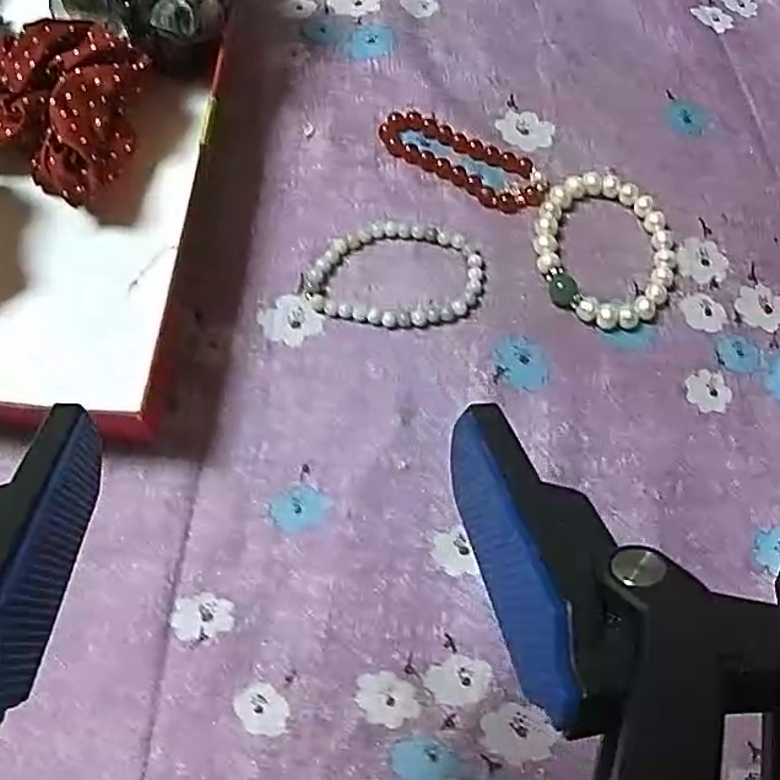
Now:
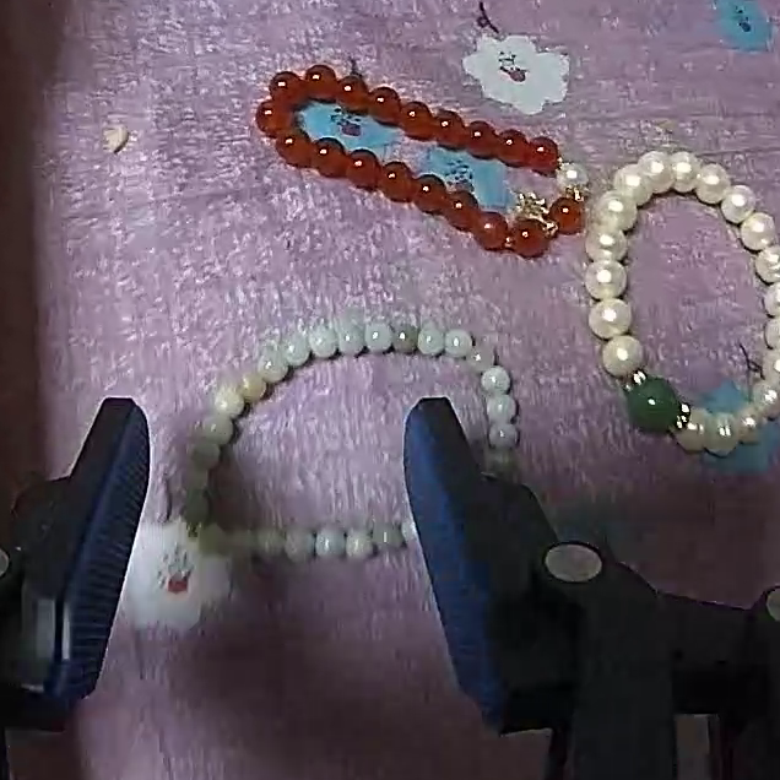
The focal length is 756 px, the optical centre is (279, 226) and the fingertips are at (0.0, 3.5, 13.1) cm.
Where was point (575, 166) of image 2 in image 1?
[543, 174]
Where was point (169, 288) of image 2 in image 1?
[323, 199]
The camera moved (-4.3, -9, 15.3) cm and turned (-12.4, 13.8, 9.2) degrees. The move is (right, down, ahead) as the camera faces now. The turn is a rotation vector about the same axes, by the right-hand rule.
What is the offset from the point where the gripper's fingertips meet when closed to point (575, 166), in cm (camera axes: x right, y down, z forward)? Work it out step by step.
In image 1: (543, 174)
Lens distortion: noticeable, but triangulation still works here
Without the rotation = (543, 174) rotated by (12.4, -13.8, -9.2) degrees = (334, -16)
Parallax in x = 334 - 575 = -241 px
Pixels from centre = 334 - 279 = 55 px
Depth = (focal length · move right - pixels from centre · move ahead) / parallax = (756 · (-4.3) - 55 · 15.3) / (-241) = (-3250.8 - 841.5) / (-241) = -4092.3 / (-241) = 17.0 cm
Right of the camera ≈ 7.1 cm
Down from the camera ≈ -1.4 cm
From the fingertips = (right, down, depth) - fingertips = (7.1, -1.4, 17.0) - (0.0, 3.5, 13.1) = (7.1, -4.9, 3.9) cm
Between the fingers? no
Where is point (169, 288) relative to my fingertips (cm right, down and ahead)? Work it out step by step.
In image 1: (323, 199)
Lens distortion: small
Without the rotation = (323, 199) rotated by (12.4, -13.8, -9.2) degrees = (119, 37)
Parallax in y = 37 - 288 = -251 px
Pixels from centre = 37 - 226 = -189 px
Depth = (focal length · move down - pixels from centre · move ahead) / parallax = (756 · (-9) - (-189) · 15.3) / (-251) = (-6804 - (-2891.7)) / (-251) = -3912.3 / (-251) = 15.6 cm
Right of the camera = (x - centre x) · depth / focal length = (169 - 279) · 15.6 / 756 = -2.3 cm
Down from the camera = (y - centre y) · depth / focal length = (288 - 226) · 15.6 / 756 = 1.3 cm
From the fingertips = (right, down, depth) - fingertips = (-2.3, 1.3, 15.6) - (0.0, 3.5, 13.1) = (-2.3, -2.2, 2.5) cm
Between the fingers? no
